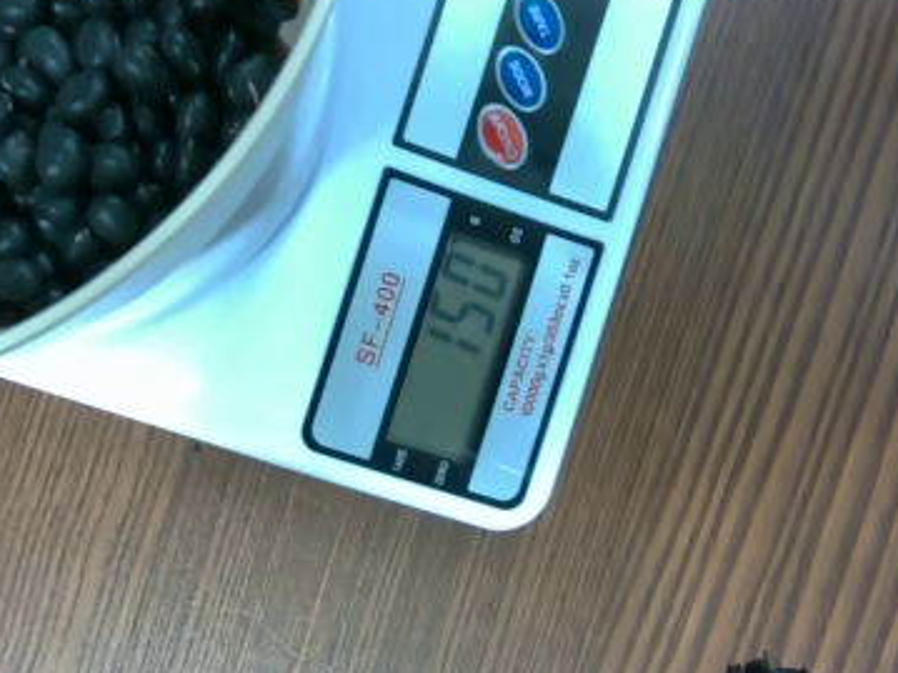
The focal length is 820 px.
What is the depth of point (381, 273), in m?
0.188
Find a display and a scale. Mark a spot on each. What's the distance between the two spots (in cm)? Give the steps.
Display: at (456, 361), depth ≈ 19.1 cm
Scale: at (361, 349), depth ≈ 18.8 cm
Difference across the image ≈ 2.2 cm
Depth difference = 19.1 − 18.8 = 0.3 cm
Distance = √(difference across the image² + depth difference²) = √(2.2² + 0.3²) = 2.2 cm
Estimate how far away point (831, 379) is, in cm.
20.8
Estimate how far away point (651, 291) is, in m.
0.208
